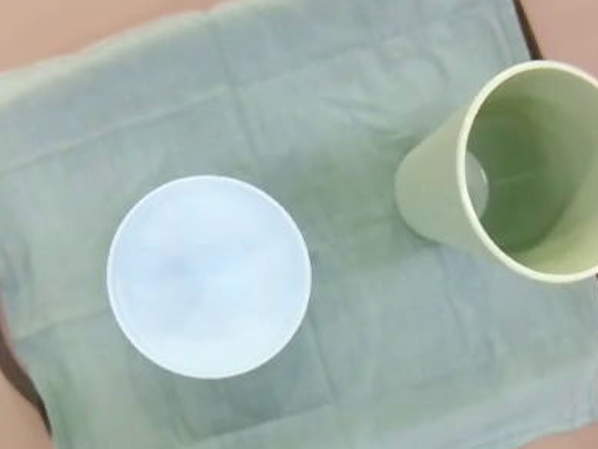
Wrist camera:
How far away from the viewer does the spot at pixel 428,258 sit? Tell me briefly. The spot at pixel 428,258 appears at a camera distance of 37 centimeters.
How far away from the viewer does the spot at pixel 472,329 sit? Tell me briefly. The spot at pixel 472,329 appears at a camera distance of 37 centimeters.
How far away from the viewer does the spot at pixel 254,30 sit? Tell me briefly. The spot at pixel 254,30 appears at a camera distance of 35 centimeters.
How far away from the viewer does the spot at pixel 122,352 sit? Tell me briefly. The spot at pixel 122,352 appears at a camera distance of 33 centimeters.
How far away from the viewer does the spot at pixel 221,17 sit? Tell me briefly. The spot at pixel 221,17 appears at a camera distance of 34 centimeters.
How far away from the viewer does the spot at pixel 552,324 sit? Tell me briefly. The spot at pixel 552,324 appears at a camera distance of 39 centimeters.
